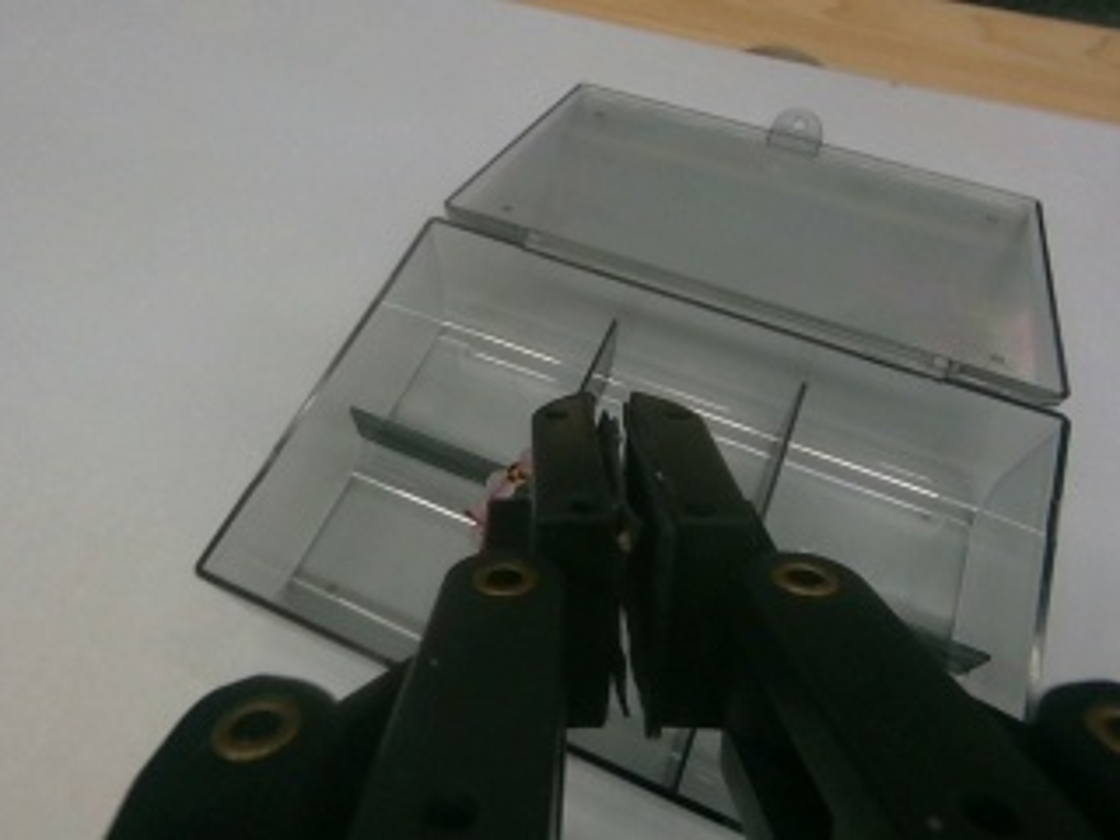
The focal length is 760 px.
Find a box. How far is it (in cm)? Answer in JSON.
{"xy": [806, 288], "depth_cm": 26.6}
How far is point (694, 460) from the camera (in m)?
0.089
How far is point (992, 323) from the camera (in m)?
0.254
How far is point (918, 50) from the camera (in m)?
0.332
